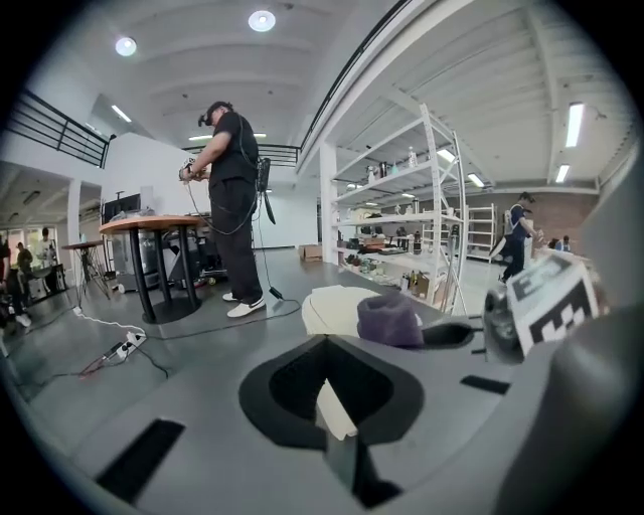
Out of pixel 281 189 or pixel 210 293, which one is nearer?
pixel 210 293

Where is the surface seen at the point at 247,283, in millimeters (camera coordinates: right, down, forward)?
(-557, 175, 1020)

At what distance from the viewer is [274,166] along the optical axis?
14.548ft

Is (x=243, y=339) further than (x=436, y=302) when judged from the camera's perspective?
No

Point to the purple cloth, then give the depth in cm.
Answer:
(391,320), 13.9 cm

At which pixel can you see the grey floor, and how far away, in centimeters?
[200, 338], 70.4 centimeters

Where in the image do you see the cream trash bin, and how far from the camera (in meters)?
(325, 308), 0.332 meters

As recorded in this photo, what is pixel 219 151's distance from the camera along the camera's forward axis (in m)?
0.717

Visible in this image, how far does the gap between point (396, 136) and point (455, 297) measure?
1.785 m

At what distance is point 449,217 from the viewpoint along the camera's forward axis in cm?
103.2

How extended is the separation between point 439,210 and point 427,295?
2.251 feet

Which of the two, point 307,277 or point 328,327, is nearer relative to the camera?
point 328,327

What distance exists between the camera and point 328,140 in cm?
243.0

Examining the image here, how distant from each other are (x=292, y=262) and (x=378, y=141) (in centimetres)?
321.8

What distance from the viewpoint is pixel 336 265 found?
2670 mm

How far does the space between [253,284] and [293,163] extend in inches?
208.05

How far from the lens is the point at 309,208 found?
20.153 feet

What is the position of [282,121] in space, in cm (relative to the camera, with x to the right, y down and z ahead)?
(-168.9, -554.2, 474.5)

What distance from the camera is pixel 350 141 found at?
2.776m

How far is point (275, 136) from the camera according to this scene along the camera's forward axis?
5.713m
